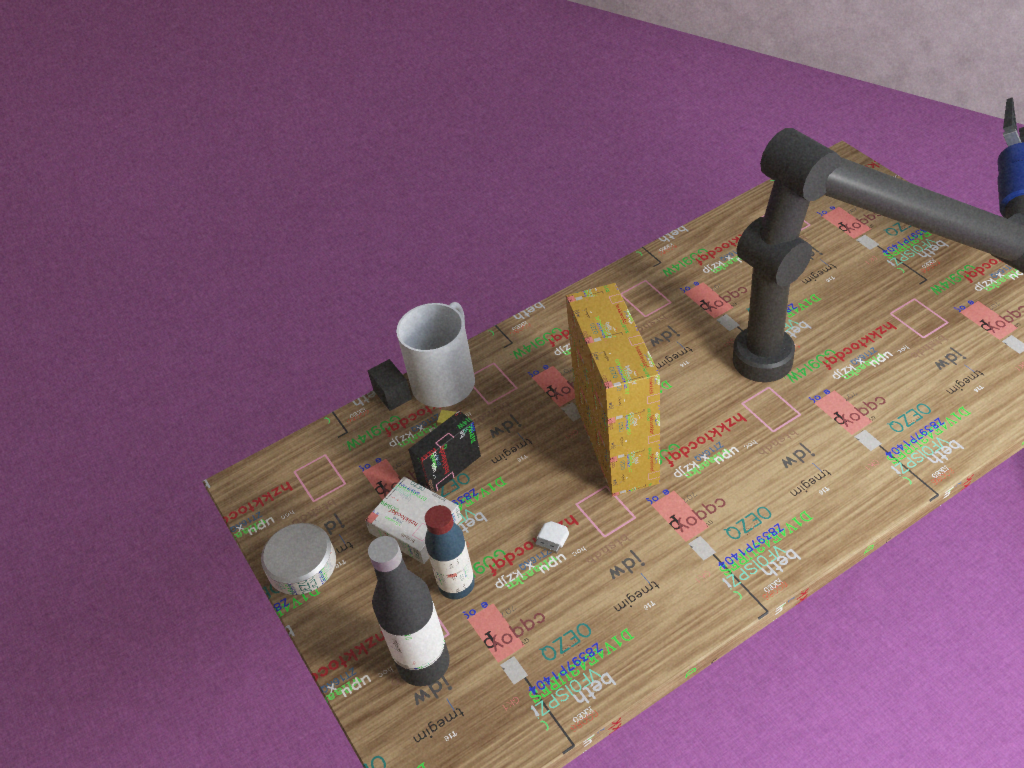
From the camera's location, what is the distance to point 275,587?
4.183 ft

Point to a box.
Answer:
(615, 388)

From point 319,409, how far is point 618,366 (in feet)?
4.912

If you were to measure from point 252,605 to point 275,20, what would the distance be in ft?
7.928

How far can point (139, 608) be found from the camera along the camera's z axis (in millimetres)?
2246

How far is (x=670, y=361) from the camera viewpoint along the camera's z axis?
1460 mm

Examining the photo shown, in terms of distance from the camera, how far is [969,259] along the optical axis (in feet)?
5.018

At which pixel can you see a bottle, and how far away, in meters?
(407, 616), 1.074 meters

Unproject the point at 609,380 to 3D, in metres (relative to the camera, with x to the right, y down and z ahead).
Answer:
(0.108, -0.004, 1.177)

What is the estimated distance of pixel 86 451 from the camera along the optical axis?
2556 millimetres

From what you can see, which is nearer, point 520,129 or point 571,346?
point 571,346

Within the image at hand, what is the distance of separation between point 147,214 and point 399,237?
0.794 meters

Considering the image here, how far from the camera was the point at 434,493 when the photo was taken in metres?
1.317

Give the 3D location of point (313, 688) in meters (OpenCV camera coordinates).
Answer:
(-0.387, 0.594, 2.082)

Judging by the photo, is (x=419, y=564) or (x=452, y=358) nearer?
(x=419, y=564)

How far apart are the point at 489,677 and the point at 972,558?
52.33 inches

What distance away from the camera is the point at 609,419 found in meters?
1.210

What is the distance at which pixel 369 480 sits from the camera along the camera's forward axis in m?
1.378

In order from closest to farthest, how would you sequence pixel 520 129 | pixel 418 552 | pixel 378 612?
pixel 378 612
pixel 418 552
pixel 520 129
